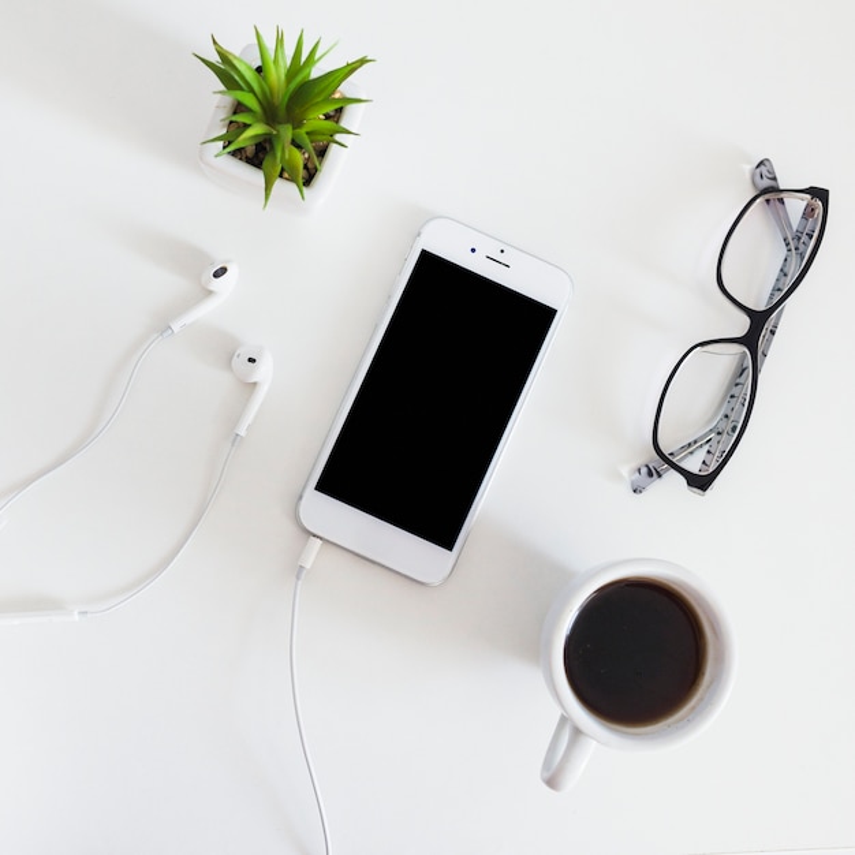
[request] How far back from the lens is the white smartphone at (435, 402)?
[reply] 529 mm
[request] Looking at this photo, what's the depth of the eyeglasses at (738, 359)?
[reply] 556 mm
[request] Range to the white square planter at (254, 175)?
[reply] 496 mm
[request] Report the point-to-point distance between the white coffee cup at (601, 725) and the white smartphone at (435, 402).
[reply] 143 mm
